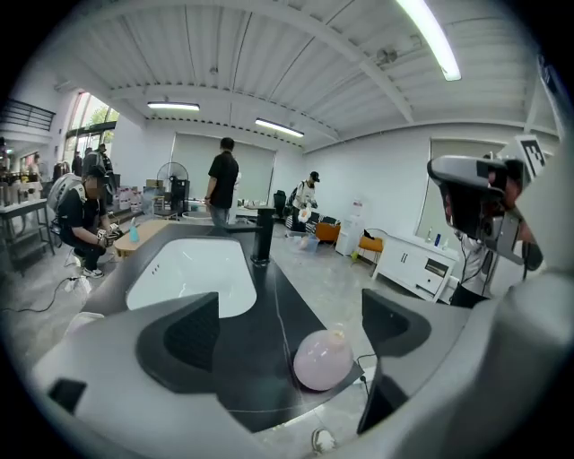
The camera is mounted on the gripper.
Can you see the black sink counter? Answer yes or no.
Yes
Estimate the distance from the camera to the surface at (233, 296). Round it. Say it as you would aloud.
Twenty-nine centimetres
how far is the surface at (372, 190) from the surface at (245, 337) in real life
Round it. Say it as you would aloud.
Three hundred six centimetres
